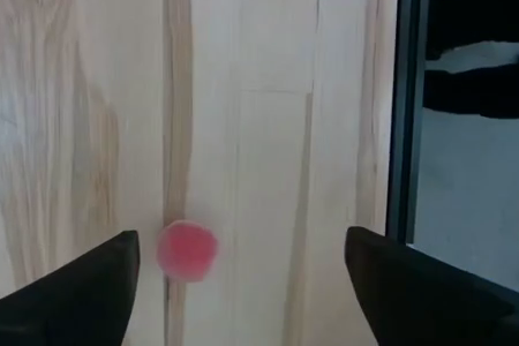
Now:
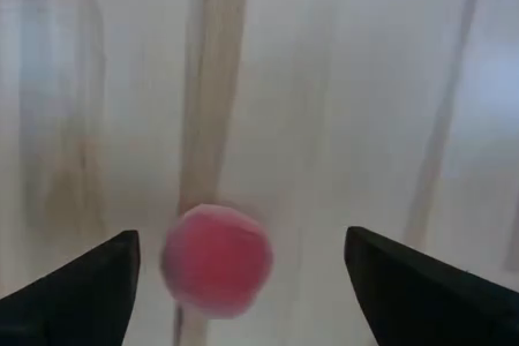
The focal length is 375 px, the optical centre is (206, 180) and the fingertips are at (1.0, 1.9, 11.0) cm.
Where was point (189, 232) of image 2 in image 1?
[171, 232]
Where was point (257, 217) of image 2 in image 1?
[209, 226]
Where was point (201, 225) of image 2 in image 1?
[178, 228]
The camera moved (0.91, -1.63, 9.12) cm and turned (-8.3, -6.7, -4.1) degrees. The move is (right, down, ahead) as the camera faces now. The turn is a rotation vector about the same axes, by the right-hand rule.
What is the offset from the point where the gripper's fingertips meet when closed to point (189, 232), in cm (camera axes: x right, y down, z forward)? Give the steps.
Same point in image 1: (171, 232)
Lens distortion: small
With the camera's turn undone = (171, 232) rotated by (8.3, 6.7, 4.1) degrees = (213, 176)
Shift in y = 176 − 232 = -56 px
Pixels from centre = 176 − 180 = -4 px
Depth = (focal length × move down − pixels from centre × move ahead) / shift = (375 × (-1.63) − (-4) × 9.12) / (-56) = (-611.25 − (-36.48)) / (-56) = -574.77 / (-56) = 10.3 cm
Right of the camera = (x − centre x) × depth / focal length = (189 − 206) × 10.3 / 375 = -0.5 cm
Down from the camera = (y − centre y) × depth / focal length = (232 − 180) × 10.3 / 375 = 1.4 cm
Offset = (right, down, depth) − fingertips = (-0.5, 1.4, 10.3) − (1.0, 1.9, 11.0) = (-1.5, -0.5, -0.7) cm
Would the fingertips close on that exact spot? yes
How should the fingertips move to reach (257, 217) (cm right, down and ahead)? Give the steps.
Same point in image 1: (209, 226)
Lens distortion: small
With the camera's turn undone = (209, 226) rotated by (8.3, 6.7, 4.1) degrees = (252, 173)
Shift in y = 173 − 217 = -44 px
Pixels from centre = 173 − 180 = -7 px
Depth = (focal length × move down − pixels from centre × move ahead) / shift = (375 × (-1.63) − (-7) × 9.12) / (-44) = (-611.25 − (-63.84)) / (-44) = -547.41 / (-44) = 12.4 cm
Right of the camera = (x − centre x) × depth / focal length = (257 − 206) × 12.4 / 375 = 1.7 cm
Down from the camera = (y − centre y) × depth / focal length = (217 − 180) × 12.4 / 375 = 1.2 cm
Offset = (right, down, depth) − fingertips = (1.7, 1.2, 12.4) − (1.0, 1.9, 11.0) = (0.7, -0.7, 1.4) cm
Would the fingertips close on that exact spot? no
